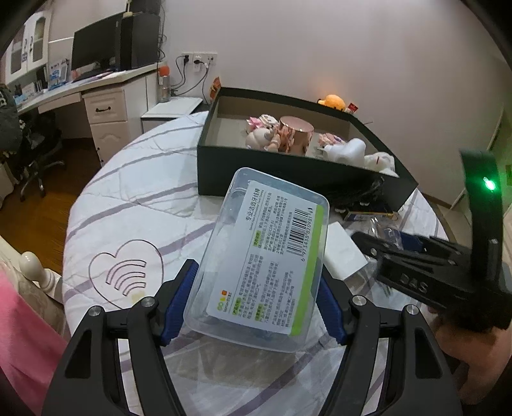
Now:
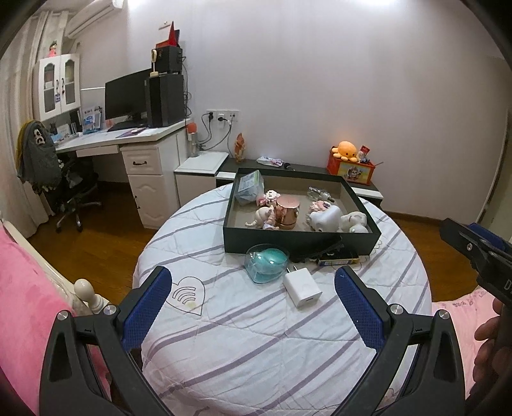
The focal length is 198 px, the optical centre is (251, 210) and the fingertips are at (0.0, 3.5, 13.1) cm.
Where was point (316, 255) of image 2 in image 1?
[346, 204]
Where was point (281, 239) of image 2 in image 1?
[293, 171]
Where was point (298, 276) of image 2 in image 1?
[331, 235]
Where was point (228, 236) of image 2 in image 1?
[205, 162]
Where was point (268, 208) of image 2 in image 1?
[269, 130]
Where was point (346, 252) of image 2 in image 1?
[380, 202]
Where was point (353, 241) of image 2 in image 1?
[390, 187]
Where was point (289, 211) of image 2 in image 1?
[297, 138]
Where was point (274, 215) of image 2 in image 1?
[278, 140]
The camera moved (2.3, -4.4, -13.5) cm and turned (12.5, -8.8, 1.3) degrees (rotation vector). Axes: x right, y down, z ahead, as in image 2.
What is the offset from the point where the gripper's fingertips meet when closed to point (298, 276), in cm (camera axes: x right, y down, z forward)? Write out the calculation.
Same point in image 1: (331, 235)
Lens distortion: small
With the camera's turn undone = (331, 235) rotated by (-12.5, 8.8, -1.3) degrees = (376, 283)
Shift in x = 376 - 298 = 78 px
Pixels from centre = 376 - 251 = 125 px
Depth = (focal length * move right - pixels from centre * move ahead) / shift = (198 * 2.3 - 125 * (-13.5)) / 78 = (455.4 - (-1687.5)) / 78 = 2142.9 / 78 = 27.5 cm
Right of the camera ~ 7.0 cm
Down from the camera ~ 9.6 cm
From the fingertips = (right, down, depth) - fingertips = (7.0, 9.6, 27.5) - (0.0, 3.5, 13.1) = (7.0, 6.1, 14.4) cm
Between the fingers? no
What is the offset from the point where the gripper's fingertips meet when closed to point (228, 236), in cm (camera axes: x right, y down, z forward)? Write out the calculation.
Same point in image 1: (205, 162)
Lens distortion: small
With the camera's turn undone = (205, 162) rotated by (-12.5, 8.8, -1.3) degrees = (237, 207)
Shift in y = 207 - 236 = -29 px
Pixels from centre = 207 - 210 = -3 px
Depth = (focal length * move down - pixels from centre * move ahead) / shift = (198 * (-4.4) - (-3) * (-13.5)) / (-29) = (-871.2 - 40.5) / (-29) = -911.7 / (-29) = 31.4 cm
Right of the camera = (x - centre x) * depth / focal length = (228 - 251) * 31.4 / 198 = -3.6 cm
Down from the camera = (y - centre y) * depth / focal length = (236 - 210) * 31.4 / 198 = 4.1 cm
From the fingertips = (right, down, depth) - fingertips = (-3.6, 4.1, 31.4) - (0.0, 3.5, 13.1) = (-3.6, 0.6, 18.3) cm
Between the fingers? no
